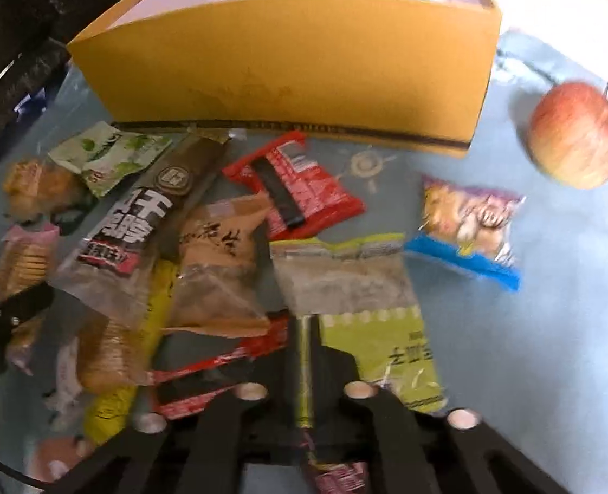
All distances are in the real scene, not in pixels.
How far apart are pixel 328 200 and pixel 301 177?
22 mm

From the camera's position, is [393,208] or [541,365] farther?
[393,208]

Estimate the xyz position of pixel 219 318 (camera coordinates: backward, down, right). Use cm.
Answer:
(-16.3, 3.7, -4.3)

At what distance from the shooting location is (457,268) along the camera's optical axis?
0.167 meters

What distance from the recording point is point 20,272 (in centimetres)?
15.0

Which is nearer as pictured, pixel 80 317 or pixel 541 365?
pixel 541 365

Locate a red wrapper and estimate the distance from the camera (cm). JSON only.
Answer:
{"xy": [295, 182], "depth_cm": 19.8}

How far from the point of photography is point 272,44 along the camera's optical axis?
0.171 m

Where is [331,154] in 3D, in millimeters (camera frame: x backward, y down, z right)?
(-234, -66, 20)

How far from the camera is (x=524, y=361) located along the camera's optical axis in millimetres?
147

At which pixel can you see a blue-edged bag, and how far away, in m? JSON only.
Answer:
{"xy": [469, 222], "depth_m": 0.170}

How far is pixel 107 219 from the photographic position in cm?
17.6

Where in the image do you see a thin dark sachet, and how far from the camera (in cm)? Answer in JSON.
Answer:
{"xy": [340, 488], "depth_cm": 12.5}

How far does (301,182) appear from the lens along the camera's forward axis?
0.650ft

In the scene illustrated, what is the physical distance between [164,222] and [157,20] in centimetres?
13.4

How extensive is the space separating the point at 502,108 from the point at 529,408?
23.5 centimetres

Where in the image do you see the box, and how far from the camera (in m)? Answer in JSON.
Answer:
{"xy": [303, 65], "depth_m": 0.182}

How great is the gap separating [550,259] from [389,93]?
0.482 feet

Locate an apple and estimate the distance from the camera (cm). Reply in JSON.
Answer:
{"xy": [577, 133], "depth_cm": 14.7}

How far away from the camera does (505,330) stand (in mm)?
158

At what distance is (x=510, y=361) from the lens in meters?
0.150

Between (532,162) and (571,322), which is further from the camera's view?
(532,162)
